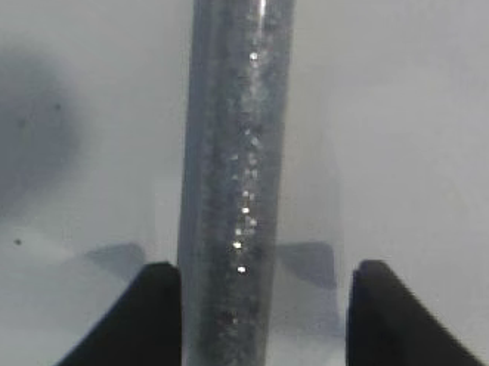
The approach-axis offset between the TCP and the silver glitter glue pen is 1.6 cm.
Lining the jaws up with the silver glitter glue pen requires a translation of 0.3 cm to the left and 2.3 cm up.
